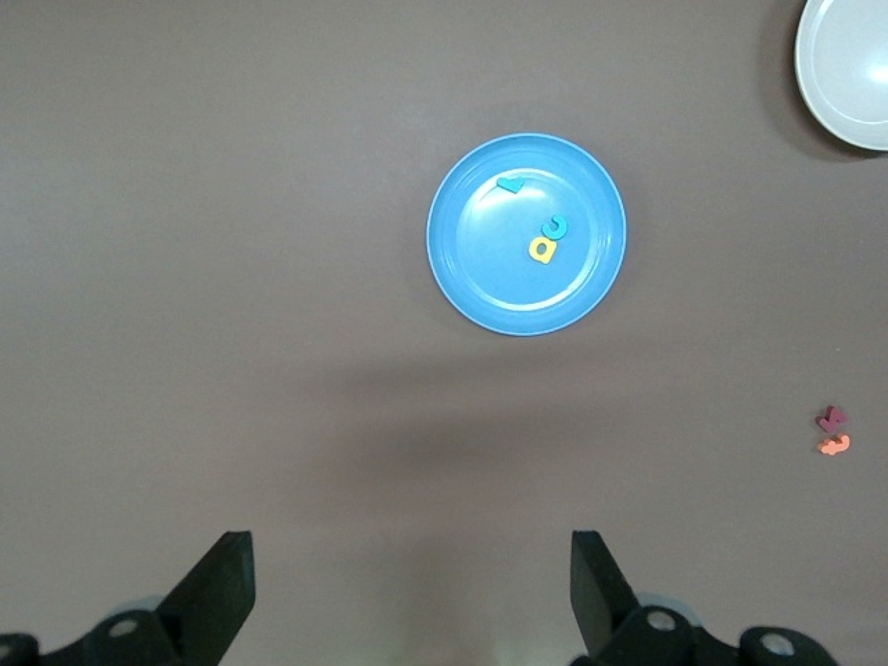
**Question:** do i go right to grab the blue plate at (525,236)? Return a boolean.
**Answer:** True

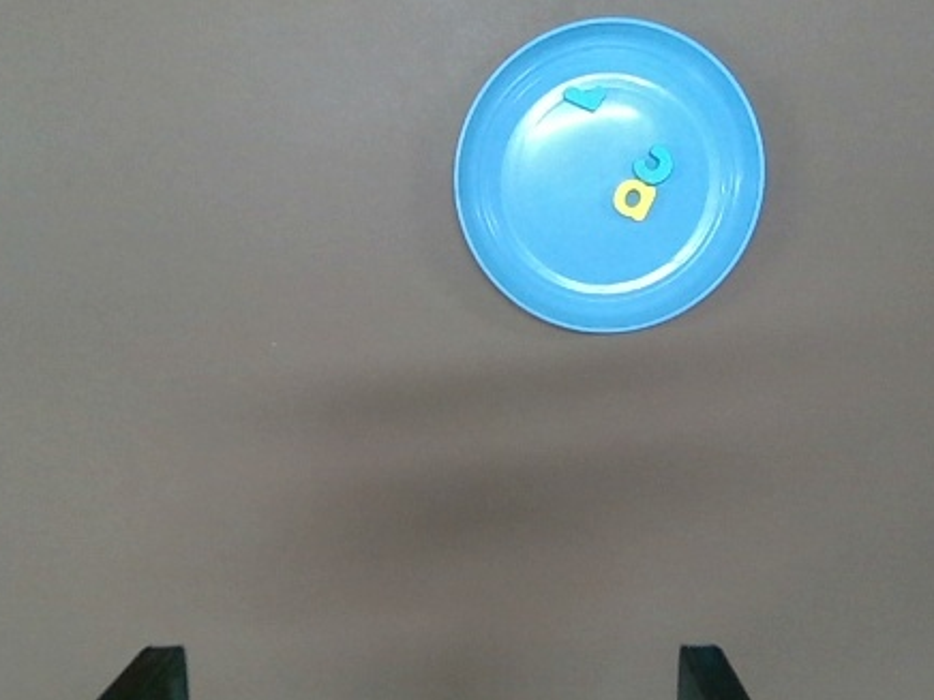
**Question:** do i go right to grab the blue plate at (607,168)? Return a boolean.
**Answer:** True

